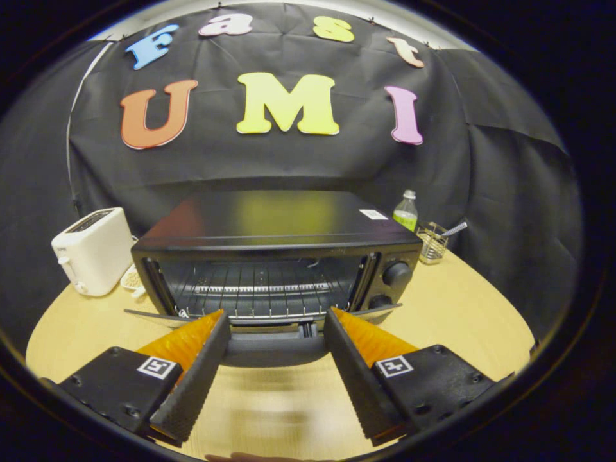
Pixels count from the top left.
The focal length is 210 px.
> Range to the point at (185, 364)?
Approx. 2.6 inches
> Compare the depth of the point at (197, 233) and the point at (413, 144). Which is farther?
The point at (413, 144)
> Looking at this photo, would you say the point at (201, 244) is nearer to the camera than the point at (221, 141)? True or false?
True
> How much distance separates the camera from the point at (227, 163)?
Approx. 23.8 inches
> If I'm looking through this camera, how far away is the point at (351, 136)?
Approx. 25.6 inches
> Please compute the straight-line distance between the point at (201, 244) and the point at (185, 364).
Approx. 5.4 inches
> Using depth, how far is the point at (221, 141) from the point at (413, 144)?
Approx. 28.2 inches
